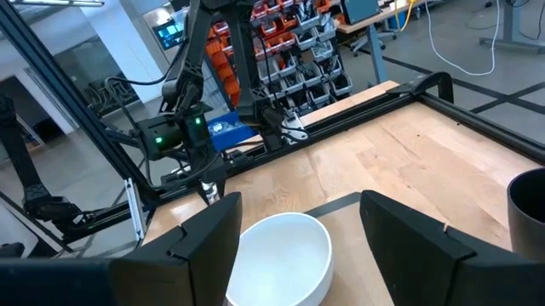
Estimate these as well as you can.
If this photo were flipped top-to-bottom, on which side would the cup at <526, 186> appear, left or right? right
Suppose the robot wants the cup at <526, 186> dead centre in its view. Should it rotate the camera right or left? right
